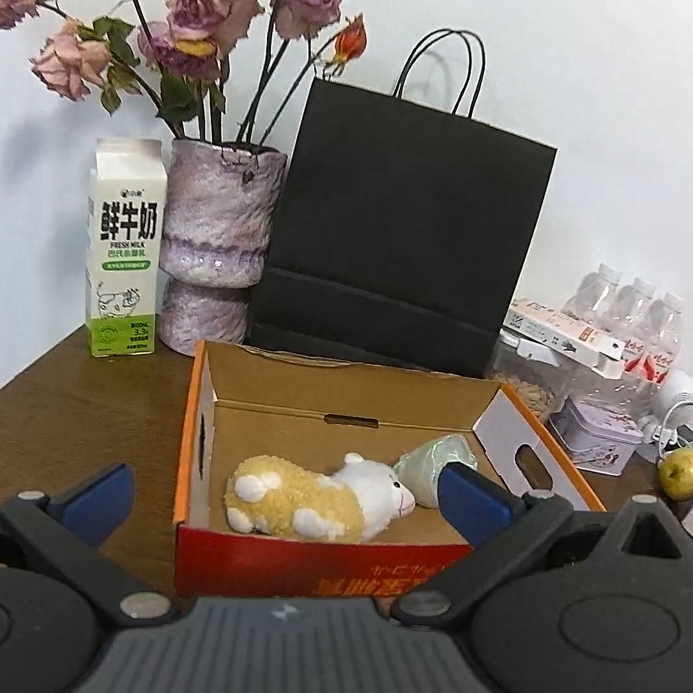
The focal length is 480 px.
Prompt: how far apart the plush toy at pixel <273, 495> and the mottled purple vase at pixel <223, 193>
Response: 29.4 cm

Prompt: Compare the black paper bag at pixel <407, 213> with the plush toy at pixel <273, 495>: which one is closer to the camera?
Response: the plush toy

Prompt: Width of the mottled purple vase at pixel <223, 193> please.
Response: 11.1 cm

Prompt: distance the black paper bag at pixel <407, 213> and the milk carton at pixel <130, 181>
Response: 27.3 cm

